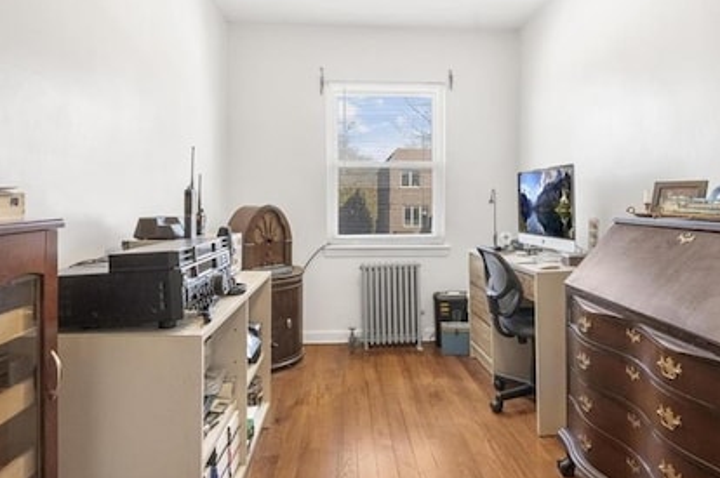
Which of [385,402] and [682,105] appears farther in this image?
[385,402]

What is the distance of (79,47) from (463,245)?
328 centimetres

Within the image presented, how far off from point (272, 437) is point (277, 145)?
239 cm

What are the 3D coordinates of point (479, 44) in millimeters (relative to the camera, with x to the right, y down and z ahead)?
(1062, -1733, 4164)

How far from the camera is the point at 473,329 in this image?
12.7 feet

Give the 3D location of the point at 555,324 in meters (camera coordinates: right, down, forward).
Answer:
(1.05, 0.44, 2.61)

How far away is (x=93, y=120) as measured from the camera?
77.3 inches

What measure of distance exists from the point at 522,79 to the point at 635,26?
163 centimetres

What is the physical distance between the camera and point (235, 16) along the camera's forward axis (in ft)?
12.8

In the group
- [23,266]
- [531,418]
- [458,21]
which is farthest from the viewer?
[458,21]

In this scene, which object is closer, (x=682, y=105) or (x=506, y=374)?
(x=682, y=105)

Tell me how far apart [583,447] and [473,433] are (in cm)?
72

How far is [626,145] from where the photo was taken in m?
2.69

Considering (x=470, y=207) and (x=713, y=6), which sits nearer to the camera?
(x=713, y=6)

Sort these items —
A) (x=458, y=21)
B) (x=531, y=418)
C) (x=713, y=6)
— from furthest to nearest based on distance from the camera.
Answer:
(x=458, y=21), (x=531, y=418), (x=713, y=6)

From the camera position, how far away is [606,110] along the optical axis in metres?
2.86

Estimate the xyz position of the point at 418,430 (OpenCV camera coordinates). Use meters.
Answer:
(0.32, 1.02, 2.71)

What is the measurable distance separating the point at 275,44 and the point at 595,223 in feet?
9.52

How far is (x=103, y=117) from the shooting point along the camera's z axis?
80.7 inches

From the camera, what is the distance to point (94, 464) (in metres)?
1.60

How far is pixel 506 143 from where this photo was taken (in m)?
4.27

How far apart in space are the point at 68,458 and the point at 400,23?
3664 mm

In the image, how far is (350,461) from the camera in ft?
7.93
